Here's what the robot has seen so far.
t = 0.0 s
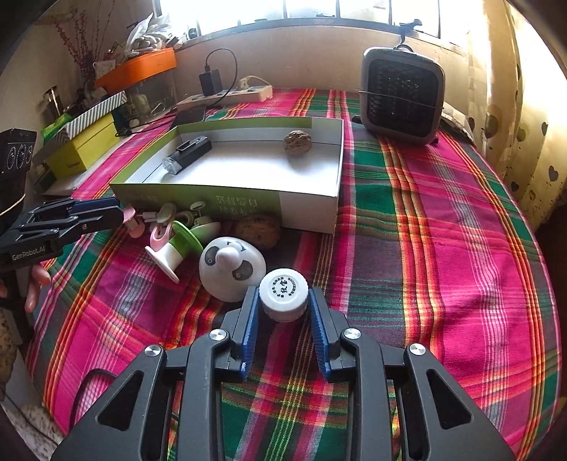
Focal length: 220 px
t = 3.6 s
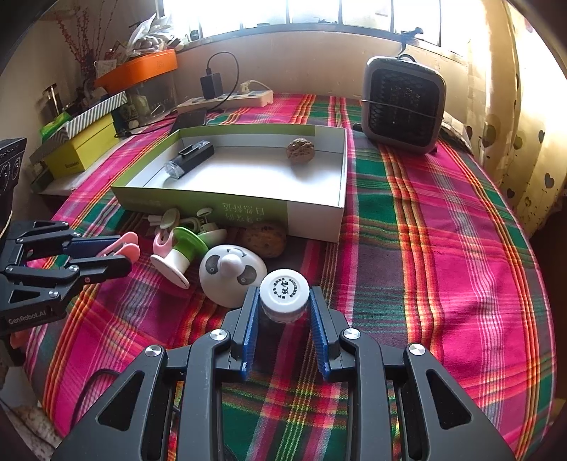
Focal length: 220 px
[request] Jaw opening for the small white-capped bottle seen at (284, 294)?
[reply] ~2.6 cm
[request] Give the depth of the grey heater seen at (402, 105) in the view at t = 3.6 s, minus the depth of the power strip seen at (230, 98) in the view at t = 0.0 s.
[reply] -20.4 cm
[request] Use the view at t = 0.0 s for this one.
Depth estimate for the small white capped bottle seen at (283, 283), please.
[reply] ~11.5 cm
